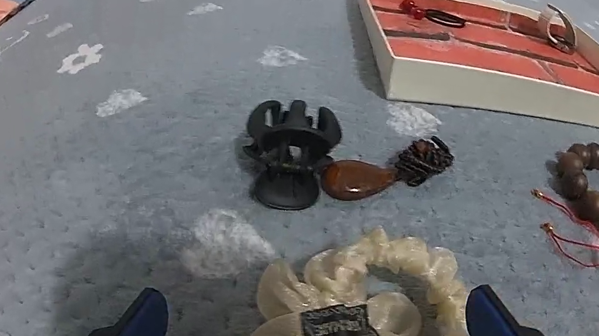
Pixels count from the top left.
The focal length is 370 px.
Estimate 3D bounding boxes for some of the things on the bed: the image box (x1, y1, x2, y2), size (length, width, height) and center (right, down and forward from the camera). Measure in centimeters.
1. black hair claw clip: [244, 100, 342, 210], [4.2, 4.1, 3.4], [-0.4, -0.6, 17.6] cm

